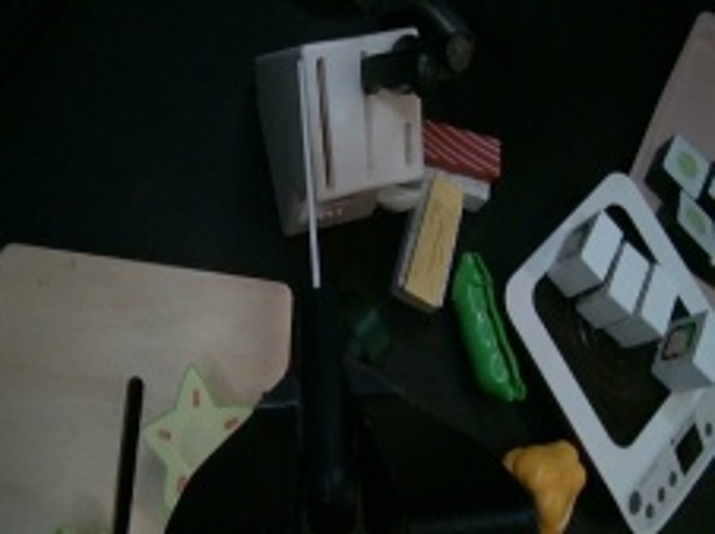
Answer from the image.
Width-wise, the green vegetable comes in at 3.3 cm.
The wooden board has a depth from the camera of 22.9 cm.
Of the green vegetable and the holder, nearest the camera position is the holder.
